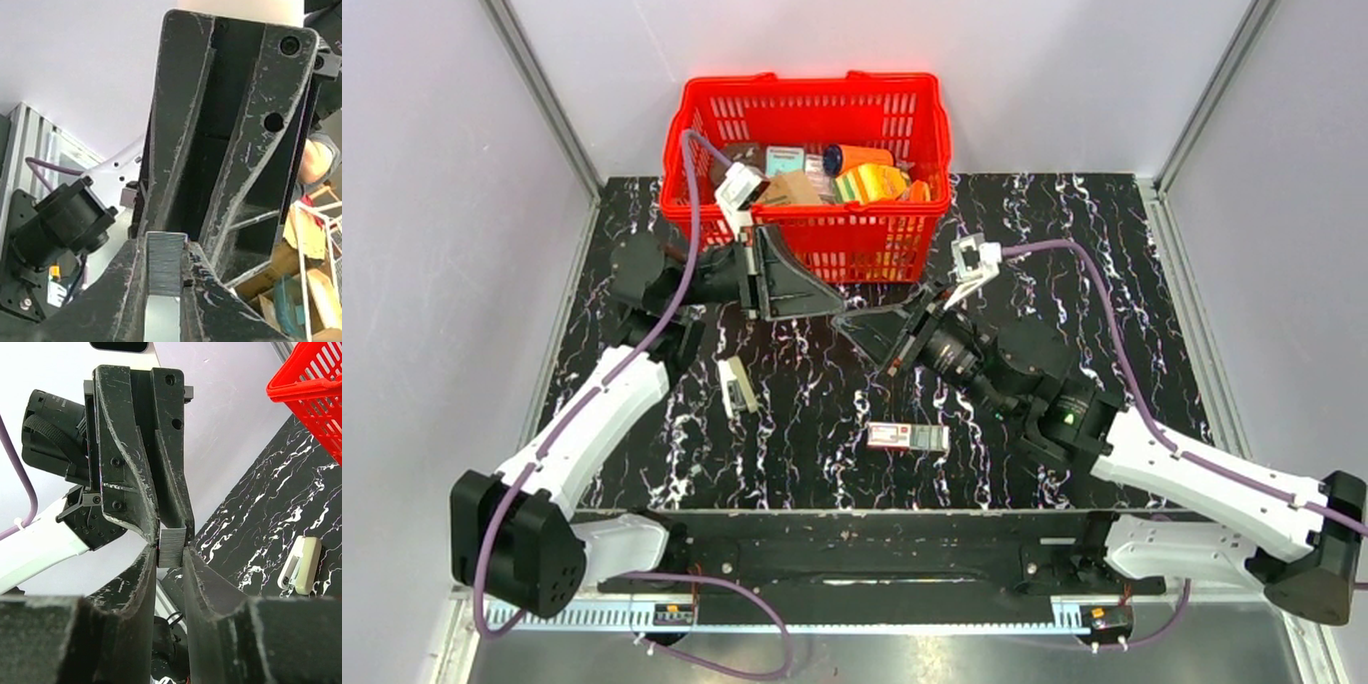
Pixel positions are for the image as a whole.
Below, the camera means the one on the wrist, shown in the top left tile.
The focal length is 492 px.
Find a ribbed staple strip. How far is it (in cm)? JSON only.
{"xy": [165, 264], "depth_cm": 15.0}
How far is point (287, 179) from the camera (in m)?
0.208
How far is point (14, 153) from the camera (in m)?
0.760
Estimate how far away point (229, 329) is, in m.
0.080
